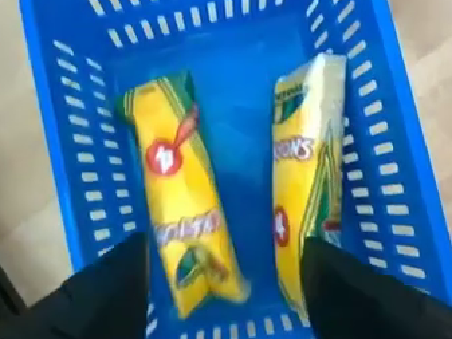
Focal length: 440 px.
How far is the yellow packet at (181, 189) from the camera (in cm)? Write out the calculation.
Real span ≈ 8.2 cm
Opposite edges: (151, 80), (209, 291)
Apparent span = √((209 - 151)² + (291 - 80)²) = 219 px
Depth = focal length × real span / apparent span = 440 × 8.2 / 219 = 16.5 cm
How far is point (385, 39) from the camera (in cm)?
12.2
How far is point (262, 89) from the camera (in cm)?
17.8
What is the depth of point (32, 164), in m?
0.192
